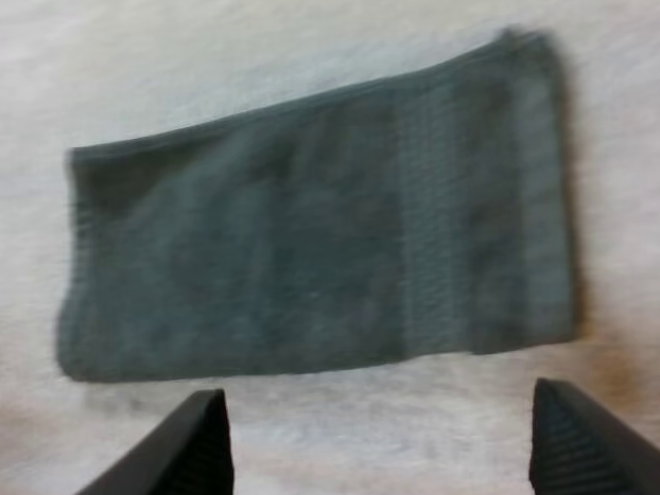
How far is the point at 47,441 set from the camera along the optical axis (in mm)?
401

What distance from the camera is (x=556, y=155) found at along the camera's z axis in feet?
0.903

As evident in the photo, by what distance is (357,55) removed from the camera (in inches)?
13.39

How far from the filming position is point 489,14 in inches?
12.01

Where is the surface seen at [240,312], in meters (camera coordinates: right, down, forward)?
(-0.047, 0.034, 0.343)

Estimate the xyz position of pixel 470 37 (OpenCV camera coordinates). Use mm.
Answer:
(66, -99, 308)

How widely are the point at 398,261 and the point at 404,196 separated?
0.031m

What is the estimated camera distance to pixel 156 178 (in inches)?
15.49

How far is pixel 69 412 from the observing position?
1.302 feet

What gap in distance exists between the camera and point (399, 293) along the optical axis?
0.297 metres

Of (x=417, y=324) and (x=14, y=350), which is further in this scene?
(x=14, y=350)

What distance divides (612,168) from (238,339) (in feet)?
0.649

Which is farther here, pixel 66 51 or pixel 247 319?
pixel 66 51

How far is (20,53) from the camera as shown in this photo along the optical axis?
513 mm

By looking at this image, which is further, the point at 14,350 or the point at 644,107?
the point at 14,350

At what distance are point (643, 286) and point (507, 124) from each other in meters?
0.091

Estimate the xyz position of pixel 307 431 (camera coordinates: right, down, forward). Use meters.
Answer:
(-0.011, 0.090, 0.315)

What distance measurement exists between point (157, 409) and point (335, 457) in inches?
4.53

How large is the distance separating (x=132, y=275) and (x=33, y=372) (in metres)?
0.105

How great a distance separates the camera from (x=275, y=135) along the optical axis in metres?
0.351

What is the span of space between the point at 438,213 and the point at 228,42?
0.183 metres
